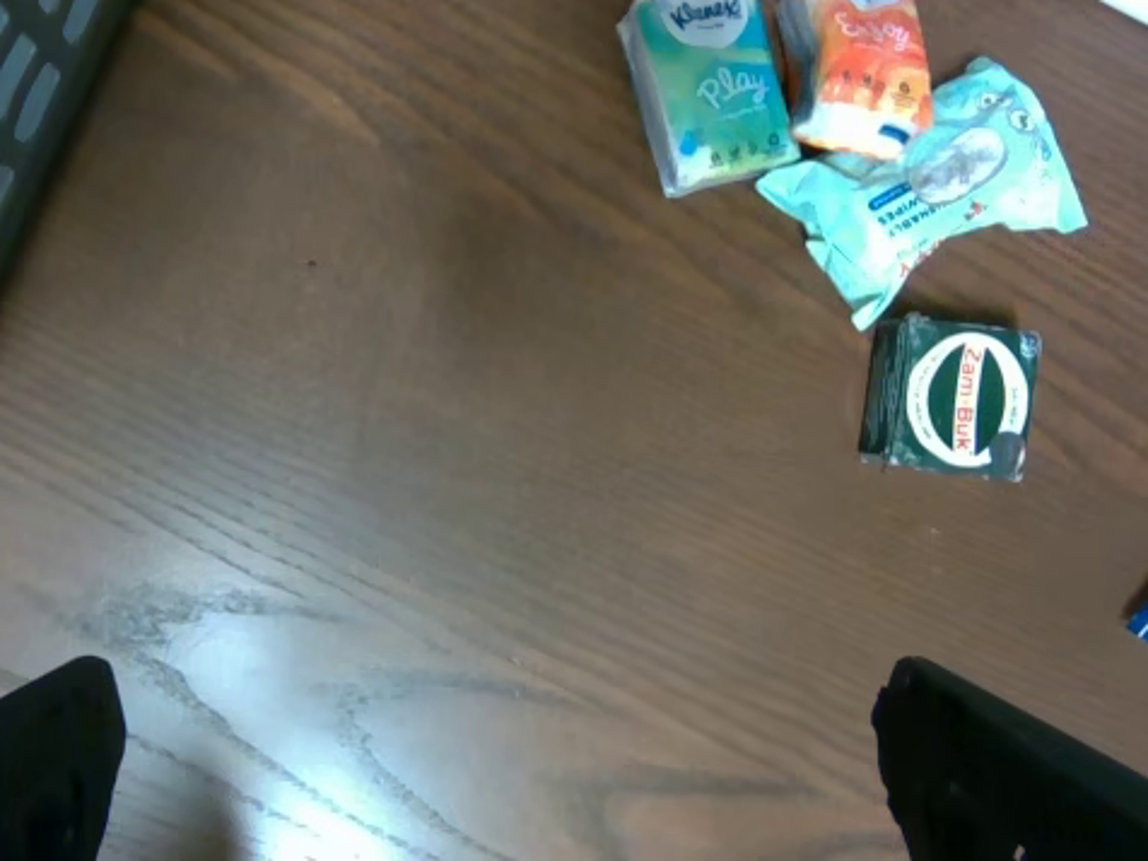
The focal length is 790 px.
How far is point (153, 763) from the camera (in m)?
0.311
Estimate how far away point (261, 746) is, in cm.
31.6
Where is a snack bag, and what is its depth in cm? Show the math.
Location: (854, 42)
Opposite edges: (791, 80), (928, 70)
Apparent span = sqrt((928 - 791)^2 + (80 - 70)^2) = 137 px
Actual span ≈ 4.9 cm
Depth = focal length * actual span / apparent span = 790 * 4.9 / 137 = 28.3 cm
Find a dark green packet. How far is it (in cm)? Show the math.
Location: (951, 370)
Opposite edges: (870, 386), (1030, 408)
Apparent span = sqrt((1030 - 870)^2 + (408 - 386)^2) = 162 px
Actual span ≈ 6.5 cm
Depth = focal length * actual span / apparent span = 790 * 6.5 / 162 = 31.7 cm
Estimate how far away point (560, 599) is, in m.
0.329
